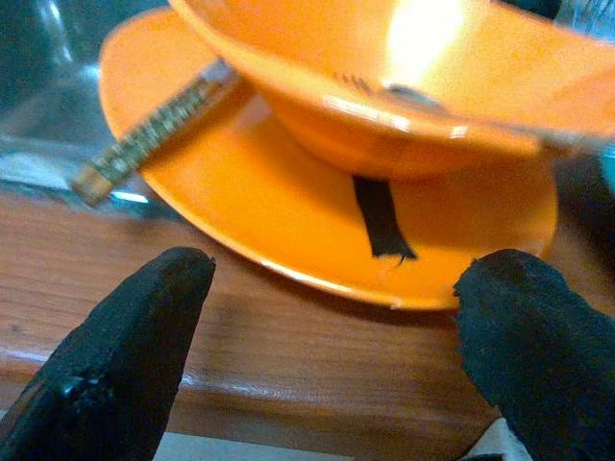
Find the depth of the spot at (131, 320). 2.6 inches.
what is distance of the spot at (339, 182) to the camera 6.5 inches.
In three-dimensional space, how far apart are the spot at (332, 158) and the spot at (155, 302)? 3.9 inches.
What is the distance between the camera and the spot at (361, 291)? 4.7 inches.
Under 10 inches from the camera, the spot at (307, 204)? Yes.
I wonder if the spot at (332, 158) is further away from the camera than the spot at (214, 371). Yes.
